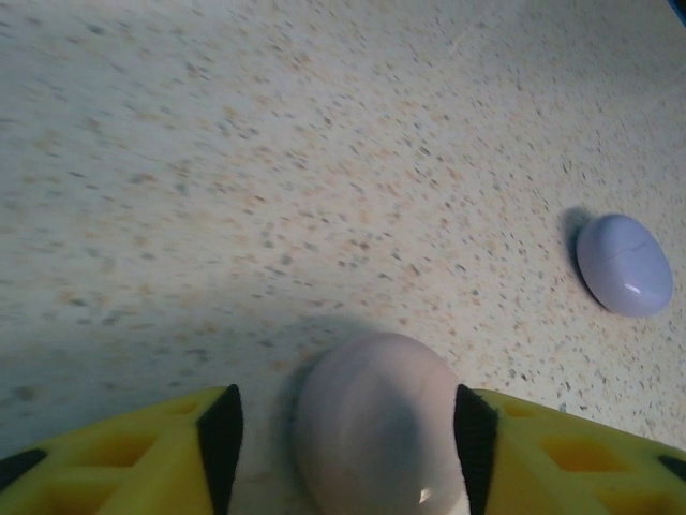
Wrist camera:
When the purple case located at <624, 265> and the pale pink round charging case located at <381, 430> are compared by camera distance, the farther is the purple case.
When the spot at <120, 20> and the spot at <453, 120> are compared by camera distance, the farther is the spot at <453, 120>.
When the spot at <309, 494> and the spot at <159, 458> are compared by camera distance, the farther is the spot at <309, 494>.
